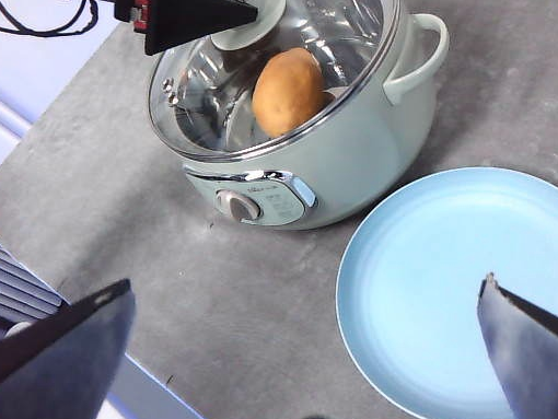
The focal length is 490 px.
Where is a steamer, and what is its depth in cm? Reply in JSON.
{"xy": [311, 178], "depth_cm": 38.8}
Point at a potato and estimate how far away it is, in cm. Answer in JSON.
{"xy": [288, 91], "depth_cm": 43.5}
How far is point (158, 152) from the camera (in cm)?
64.1
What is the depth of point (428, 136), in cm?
47.5
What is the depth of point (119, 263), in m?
0.565
